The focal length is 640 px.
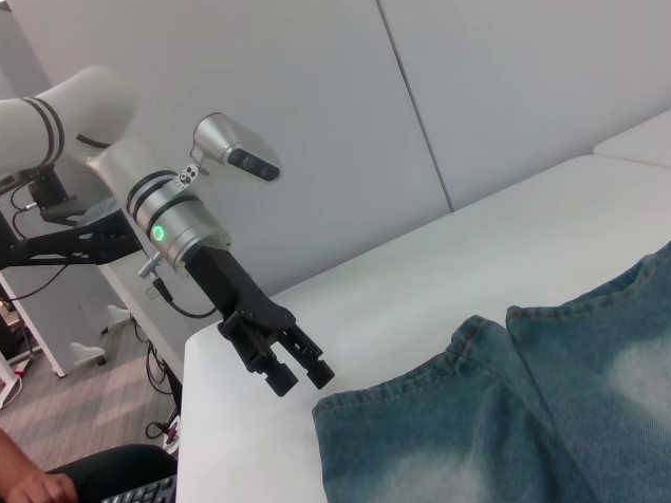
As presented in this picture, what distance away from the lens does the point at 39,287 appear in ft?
10.06

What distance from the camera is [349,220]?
0.85m

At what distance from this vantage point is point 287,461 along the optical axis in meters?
0.49

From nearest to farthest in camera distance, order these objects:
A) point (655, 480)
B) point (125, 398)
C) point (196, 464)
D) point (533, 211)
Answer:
point (655, 480)
point (196, 464)
point (533, 211)
point (125, 398)

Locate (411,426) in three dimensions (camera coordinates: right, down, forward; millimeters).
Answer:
(54, 125, 457)

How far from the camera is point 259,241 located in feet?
2.74

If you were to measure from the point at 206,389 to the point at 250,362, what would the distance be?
186mm

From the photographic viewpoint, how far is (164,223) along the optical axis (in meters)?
0.55

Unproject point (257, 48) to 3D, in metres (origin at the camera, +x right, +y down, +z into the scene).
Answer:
(-0.092, -0.241, 0.762)

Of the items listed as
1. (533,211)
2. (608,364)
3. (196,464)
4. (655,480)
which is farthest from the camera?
(533,211)

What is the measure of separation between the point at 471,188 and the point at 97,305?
2.85 m

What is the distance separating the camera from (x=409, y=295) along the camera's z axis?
67.5 cm

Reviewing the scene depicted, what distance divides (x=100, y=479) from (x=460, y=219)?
59.0 centimetres

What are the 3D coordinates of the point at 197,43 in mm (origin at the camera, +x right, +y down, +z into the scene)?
(-160, -240, 747)

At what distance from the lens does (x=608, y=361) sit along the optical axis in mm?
431

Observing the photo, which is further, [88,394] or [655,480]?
[88,394]

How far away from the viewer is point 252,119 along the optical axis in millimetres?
786

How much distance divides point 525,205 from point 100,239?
44.89 inches

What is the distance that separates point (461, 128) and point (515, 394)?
1.622 ft

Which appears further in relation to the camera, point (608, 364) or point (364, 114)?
point (364, 114)

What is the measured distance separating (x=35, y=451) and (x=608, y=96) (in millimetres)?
2363

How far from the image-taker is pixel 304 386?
0.58 metres

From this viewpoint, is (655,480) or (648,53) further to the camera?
(648,53)
